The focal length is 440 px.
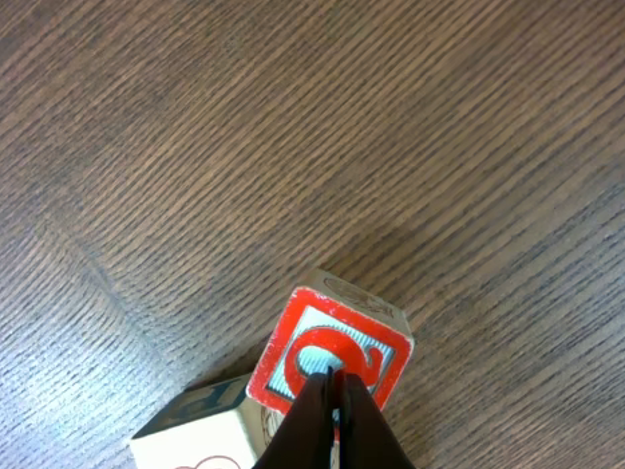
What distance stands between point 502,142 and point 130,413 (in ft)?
0.453

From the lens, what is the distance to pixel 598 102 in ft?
0.381

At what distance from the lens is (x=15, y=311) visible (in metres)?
0.140

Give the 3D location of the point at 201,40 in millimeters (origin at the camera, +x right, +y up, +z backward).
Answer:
(-32, 57, -129)

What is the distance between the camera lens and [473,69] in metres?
0.120

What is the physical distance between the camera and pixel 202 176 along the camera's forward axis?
0.131 meters

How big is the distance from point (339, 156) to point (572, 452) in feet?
0.360

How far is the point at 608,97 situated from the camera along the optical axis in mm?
116

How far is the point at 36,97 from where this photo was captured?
0.446 feet

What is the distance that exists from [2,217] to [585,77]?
0.585 ft

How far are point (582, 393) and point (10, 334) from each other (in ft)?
0.574

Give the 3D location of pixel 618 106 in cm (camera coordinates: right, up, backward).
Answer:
(8.5, 3.6, -11.5)

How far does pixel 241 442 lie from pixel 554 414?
89mm

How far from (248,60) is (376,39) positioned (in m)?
0.038

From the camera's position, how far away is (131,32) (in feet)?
0.431

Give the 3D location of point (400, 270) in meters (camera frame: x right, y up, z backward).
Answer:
(0.026, -0.010, -0.125)

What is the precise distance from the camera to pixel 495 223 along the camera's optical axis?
4.76 inches

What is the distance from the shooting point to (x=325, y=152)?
0.413ft
